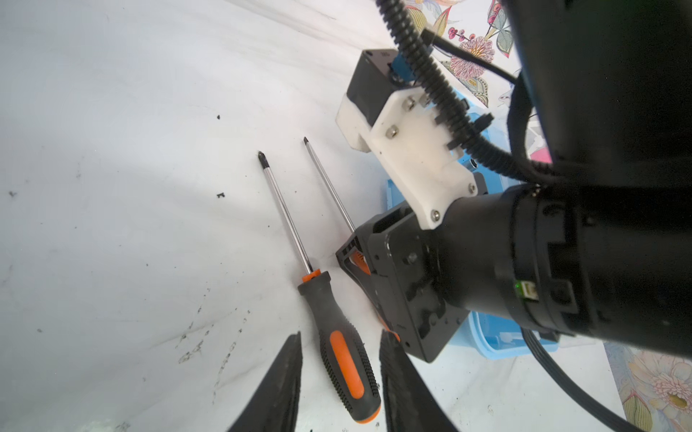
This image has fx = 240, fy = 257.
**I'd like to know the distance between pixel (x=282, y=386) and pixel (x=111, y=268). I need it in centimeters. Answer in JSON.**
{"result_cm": 13.0}

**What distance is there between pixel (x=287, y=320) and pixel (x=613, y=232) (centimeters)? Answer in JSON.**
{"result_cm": 17.3}

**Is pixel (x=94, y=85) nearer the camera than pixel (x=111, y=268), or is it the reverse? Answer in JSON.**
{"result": "pixel (x=111, y=268)"}

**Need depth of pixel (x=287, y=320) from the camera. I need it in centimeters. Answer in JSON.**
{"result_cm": 17.5}

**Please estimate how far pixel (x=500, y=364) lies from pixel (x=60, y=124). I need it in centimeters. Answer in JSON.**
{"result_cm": 44.9}

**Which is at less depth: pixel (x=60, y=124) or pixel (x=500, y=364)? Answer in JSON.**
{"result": "pixel (x=60, y=124)"}

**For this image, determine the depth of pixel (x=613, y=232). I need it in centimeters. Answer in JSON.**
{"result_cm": 7.5}

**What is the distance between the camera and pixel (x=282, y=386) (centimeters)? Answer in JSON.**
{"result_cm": 6.7}

